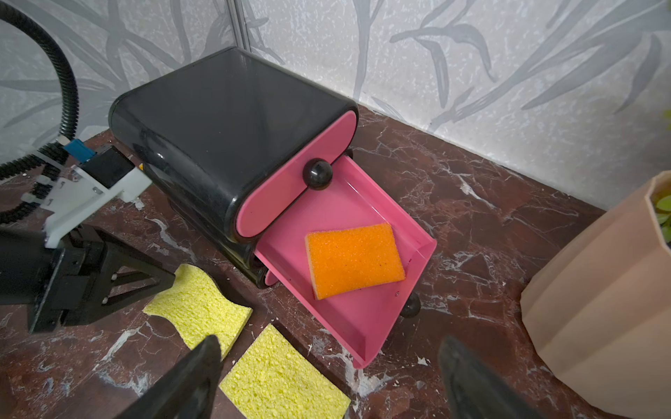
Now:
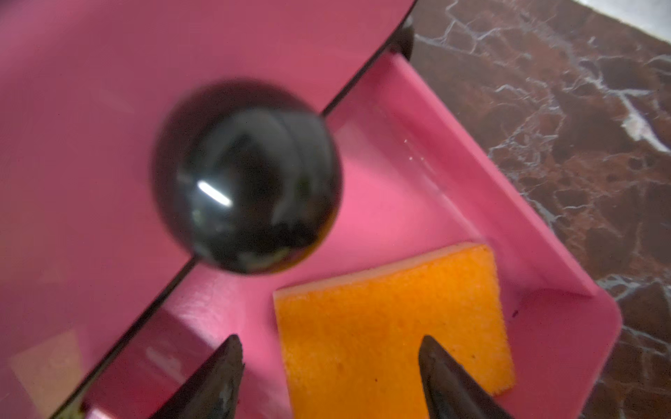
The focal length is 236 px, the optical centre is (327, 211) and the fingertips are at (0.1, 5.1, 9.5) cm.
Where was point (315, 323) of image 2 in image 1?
[322, 243]
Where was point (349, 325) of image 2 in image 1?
[334, 244]
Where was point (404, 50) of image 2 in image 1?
[349, 155]
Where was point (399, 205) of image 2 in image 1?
[353, 210]
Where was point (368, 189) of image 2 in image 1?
[340, 203]
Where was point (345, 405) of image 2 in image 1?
[333, 273]
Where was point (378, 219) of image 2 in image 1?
[345, 214]
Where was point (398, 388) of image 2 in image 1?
[354, 270]
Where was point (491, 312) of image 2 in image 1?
[392, 247]
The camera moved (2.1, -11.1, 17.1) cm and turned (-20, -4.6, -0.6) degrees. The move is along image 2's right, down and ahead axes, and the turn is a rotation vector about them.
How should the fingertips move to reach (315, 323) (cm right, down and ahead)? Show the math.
Match in image 1: (322, 243)
Lens distortion: small
With the camera's turn undone = (322, 243) rotated by (20, 4.6, 0.6) degrees = (341, 160)
Shift in y = 160 − 323 = -163 px
Pixels from centre = 160 − 211 = -51 px
Depth = (focal length × move down − pixels from centre × move ahead) ÷ shift = (236 × (-11.1) − (-51) × 17.1) ÷ (-163) = (-2619.6 − (-872.1)) ÷ (-163) = -1747.5 ÷ (-163) = 10.7 cm
Right of the camera ≈ -0.6 cm
Down from the camera ≈ 4.7 cm
From the fingertips = (right, down, depth) − fingertips = (-0.6, 4.7, 10.7) − (0.1, 5.1, 9.5) = (-0.7, -0.4, 1.2) cm
Is that point where the fingertips would close? maybe
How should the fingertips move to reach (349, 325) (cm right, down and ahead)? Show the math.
Match in image 1: (334, 244)
Lens distortion: small
With the camera's turn undone = (334, 244) rotated by (20, 4.6, 0.6) degrees = (354, 161)
Shift in y = 161 − 325 = -164 px
Pixels from centre = 161 − 211 = -50 px
Depth = (focal length × move down − pixels from centre × move ahead) ÷ shift = (236 × (-11.1) − (-50) × 17.1) ÷ (-164) = (-2619.6 − (-855)) ÷ (-164) = -1764.6 ÷ (-164) = 10.8 cm
Right of the camera ≈ 1.0 cm
Down from the camera ≈ 4.8 cm
From the fingertips = (right, down, depth) − fingertips = (1.0, 4.8, 10.8) − (0.1, 5.1, 9.5) = (0.9, -0.3, 1.3) cm
Is that point where the fingertips would close? maybe
